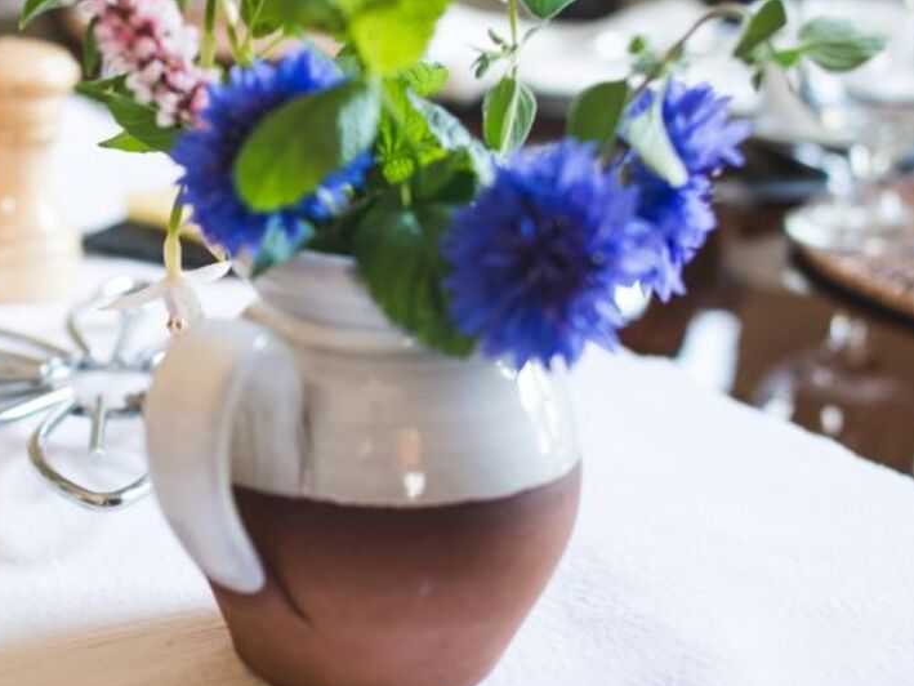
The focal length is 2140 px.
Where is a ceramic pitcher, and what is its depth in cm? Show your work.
Pixel: (359, 489)
Edges: (196, 326), (508, 642)
Apparent size = sqrt((508 - 196)^2 + (642 - 326)^2) = 444 px
True size ≈ 9.9 cm
Depth = focal length * true size / apparent size = 2140 * 9.9 / 444 = 47.7 cm
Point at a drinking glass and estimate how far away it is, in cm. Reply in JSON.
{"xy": [903, 79], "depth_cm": 86.1}
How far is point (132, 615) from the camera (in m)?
0.56
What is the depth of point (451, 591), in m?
0.49
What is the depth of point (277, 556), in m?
0.49
